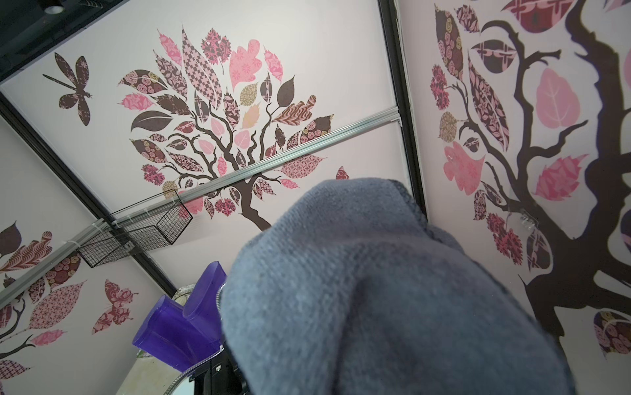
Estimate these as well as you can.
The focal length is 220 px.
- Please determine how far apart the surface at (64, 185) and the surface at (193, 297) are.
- 73.4 cm.
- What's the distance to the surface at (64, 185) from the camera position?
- 84.1 cm.
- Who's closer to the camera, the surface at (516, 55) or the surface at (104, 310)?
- The surface at (516, 55).
